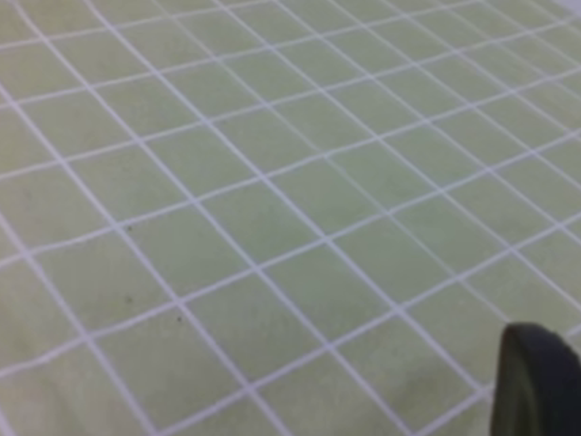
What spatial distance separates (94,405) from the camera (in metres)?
0.27

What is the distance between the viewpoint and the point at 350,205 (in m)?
0.38

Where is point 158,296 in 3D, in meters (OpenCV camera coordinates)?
(-0.050, 0.030, 0.315)

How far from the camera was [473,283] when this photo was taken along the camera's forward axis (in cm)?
36.2

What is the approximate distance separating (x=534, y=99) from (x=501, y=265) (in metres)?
0.16

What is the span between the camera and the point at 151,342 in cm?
29.8

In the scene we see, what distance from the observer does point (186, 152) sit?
385 mm

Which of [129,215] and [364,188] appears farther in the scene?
[364,188]

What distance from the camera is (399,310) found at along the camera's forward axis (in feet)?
1.11

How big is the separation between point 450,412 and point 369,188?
5.02 inches

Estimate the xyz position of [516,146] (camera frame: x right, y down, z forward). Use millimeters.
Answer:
(125, -40, 457)

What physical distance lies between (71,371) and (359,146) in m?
0.20

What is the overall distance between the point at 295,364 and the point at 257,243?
64 millimetres

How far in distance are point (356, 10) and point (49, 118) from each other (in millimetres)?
237

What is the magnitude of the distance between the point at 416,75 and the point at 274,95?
0.327 ft

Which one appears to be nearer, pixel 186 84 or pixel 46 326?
pixel 46 326

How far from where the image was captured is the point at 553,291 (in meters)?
0.37

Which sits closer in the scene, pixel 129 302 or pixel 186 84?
pixel 129 302

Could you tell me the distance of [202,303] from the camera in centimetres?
31.7

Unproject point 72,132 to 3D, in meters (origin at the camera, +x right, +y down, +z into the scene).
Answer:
(-0.099, -0.039, 0.377)

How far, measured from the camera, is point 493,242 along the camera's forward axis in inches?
15.25

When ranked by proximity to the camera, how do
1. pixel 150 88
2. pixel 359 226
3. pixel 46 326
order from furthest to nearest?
1. pixel 150 88
2. pixel 359 226
3. pixel 46 326

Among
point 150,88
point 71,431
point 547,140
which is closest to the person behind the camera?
point 71,431
